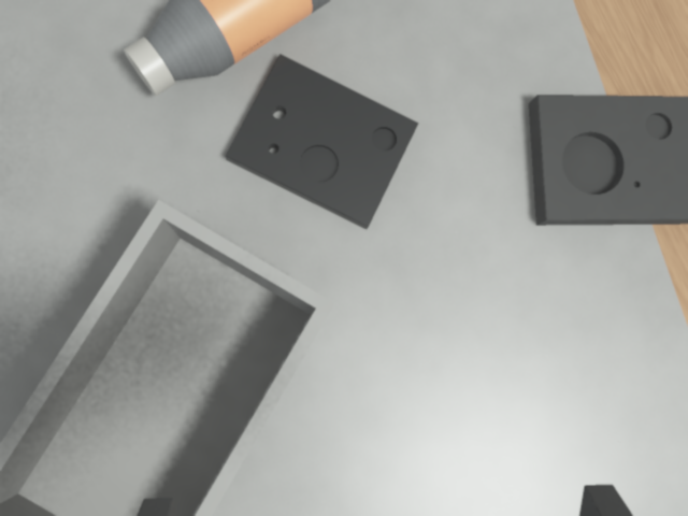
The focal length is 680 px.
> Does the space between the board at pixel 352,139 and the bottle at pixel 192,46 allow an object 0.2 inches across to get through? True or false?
true
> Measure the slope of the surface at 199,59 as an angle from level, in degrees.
about 59°
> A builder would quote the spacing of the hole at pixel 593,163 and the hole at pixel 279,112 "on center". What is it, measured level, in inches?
about 7.6 inches
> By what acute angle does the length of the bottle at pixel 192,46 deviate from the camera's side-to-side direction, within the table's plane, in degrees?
about 37°
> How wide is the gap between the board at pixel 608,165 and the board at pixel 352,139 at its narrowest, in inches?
about 2.9 inches
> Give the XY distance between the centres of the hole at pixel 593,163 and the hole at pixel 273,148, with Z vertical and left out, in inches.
about 7.6 inches
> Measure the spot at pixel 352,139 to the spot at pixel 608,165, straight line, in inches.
about 6.3 inches
